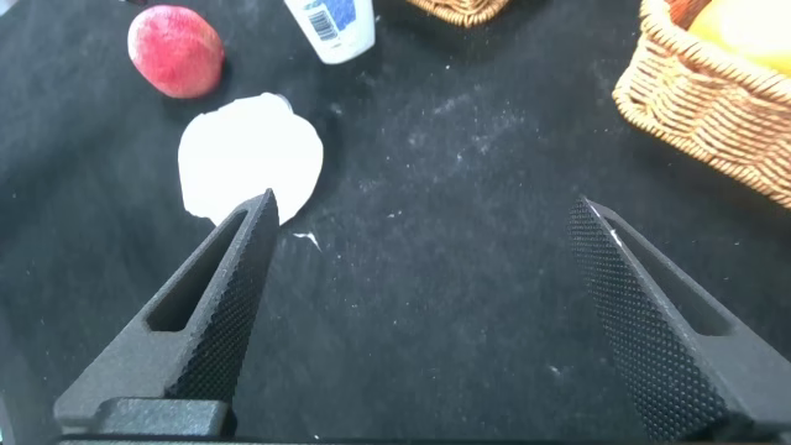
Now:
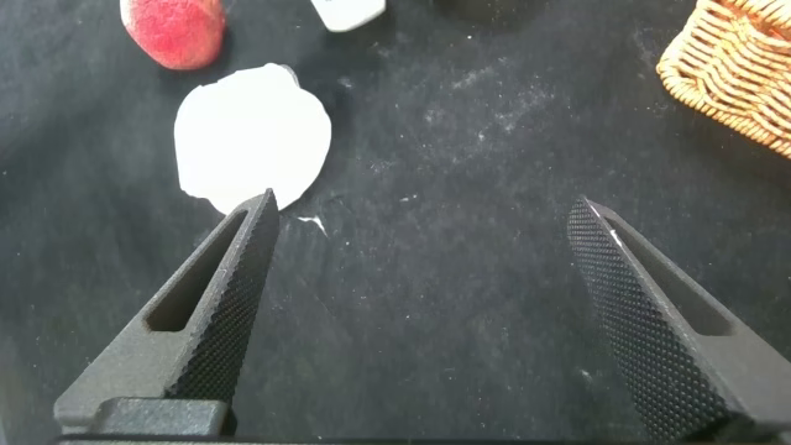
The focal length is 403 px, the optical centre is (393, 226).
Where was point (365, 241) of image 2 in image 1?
[355, 254]
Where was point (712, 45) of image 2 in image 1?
[654, 77]
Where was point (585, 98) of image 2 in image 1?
[551, 122]
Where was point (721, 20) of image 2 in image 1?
[658, 56]
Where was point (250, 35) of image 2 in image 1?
[247, 66]
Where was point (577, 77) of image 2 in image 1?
[544, 103]
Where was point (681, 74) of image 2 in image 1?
[632, 101]
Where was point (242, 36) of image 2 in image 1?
[240, 67]
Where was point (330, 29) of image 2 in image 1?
[324, 61]
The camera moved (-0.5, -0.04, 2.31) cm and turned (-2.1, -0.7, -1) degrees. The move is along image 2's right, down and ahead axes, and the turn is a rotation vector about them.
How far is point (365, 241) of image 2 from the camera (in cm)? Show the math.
Match in image 1: (355, 254)
Lens distortion: small
With the camera's turn undone = (355, 254) rotated by (2.1, 0.7, 1) degrees = (360, 239)
Shift in x = 360 - 365 = -5 px, too small to triangulate
Depth by eye: about 24.3 cm
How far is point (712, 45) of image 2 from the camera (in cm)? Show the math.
Match in image 1: (654, 77)
Lens distortion: small
With the camera's turn undone = (654, 77) rotated by (2.1, 0.7, 1) degrees = (668, 63)
Shift in x = 668 - 712 = -44 px
Pixels from centre = 668 - 393 = 275 px
Depth = (focal length * move right - pixels from centre * move ahead) / shift = (403 * (-0.5) - 275 * 2.31) / (-44) = (-201.5 - 635.25) / (-44) = -836.75 / (-44) = 19.0 cm
